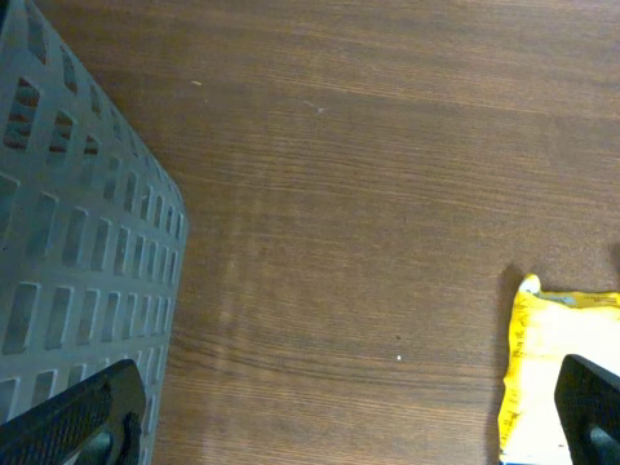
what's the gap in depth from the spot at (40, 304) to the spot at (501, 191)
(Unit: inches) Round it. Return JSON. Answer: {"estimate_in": 7}
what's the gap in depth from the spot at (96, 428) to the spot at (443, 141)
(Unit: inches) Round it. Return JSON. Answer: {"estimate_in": 12}
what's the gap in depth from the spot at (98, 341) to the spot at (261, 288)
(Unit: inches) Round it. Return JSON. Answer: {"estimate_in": 5}
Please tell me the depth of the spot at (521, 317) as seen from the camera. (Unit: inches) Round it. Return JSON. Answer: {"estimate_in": 13}
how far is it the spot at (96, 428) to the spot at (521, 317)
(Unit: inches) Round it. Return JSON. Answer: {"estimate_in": 13}
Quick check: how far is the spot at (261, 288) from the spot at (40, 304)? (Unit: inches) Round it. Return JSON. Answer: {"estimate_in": 8}
